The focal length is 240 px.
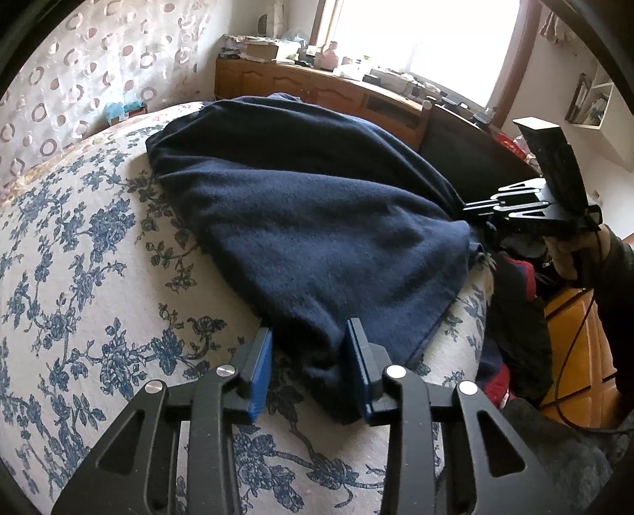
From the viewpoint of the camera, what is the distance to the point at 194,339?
124mm

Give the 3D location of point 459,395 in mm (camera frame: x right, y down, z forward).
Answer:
(48, 40, 61)

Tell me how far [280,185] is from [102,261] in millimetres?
145

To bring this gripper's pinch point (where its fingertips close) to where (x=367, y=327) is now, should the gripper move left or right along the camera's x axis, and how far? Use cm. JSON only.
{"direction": "right", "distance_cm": 3.1}

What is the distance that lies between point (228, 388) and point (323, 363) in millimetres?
51

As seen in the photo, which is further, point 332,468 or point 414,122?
point 414,122

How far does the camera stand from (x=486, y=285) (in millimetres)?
204

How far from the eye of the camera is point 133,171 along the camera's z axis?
0.661ft

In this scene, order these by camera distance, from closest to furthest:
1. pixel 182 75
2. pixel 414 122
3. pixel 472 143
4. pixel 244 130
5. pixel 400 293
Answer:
1. pixel 400 293
2. pixel 244 130
3. pixel 472 143
4. pixel 414 122
5. pixel 182 75

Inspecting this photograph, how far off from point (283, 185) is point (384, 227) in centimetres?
7.4

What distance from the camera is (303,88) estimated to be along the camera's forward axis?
1197mm

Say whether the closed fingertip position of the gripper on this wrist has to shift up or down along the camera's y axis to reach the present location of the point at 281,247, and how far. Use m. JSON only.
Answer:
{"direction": "up", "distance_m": 0.047}

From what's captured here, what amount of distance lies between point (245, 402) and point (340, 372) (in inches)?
2.07

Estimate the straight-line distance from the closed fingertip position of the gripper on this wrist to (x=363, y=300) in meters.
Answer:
0.035

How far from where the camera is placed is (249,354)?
88mm

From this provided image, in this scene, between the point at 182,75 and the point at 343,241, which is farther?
the point at 182,75

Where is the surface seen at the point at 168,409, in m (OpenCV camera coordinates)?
(-0.046, 0.045, 0.061)

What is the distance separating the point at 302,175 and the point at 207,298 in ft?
0.344

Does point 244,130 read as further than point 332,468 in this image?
Yes

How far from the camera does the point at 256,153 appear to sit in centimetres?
18.8

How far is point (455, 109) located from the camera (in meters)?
0.907

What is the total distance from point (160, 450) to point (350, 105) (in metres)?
1.448

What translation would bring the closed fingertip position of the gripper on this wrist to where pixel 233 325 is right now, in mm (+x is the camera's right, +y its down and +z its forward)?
(-44, -2, 4)

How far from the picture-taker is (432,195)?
210 mm

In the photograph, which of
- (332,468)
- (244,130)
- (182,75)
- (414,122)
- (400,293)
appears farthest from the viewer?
(182,75)

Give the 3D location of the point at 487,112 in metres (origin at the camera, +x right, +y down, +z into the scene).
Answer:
(1.008, -0.886, 0.908)

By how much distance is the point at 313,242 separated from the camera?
0.144 metres
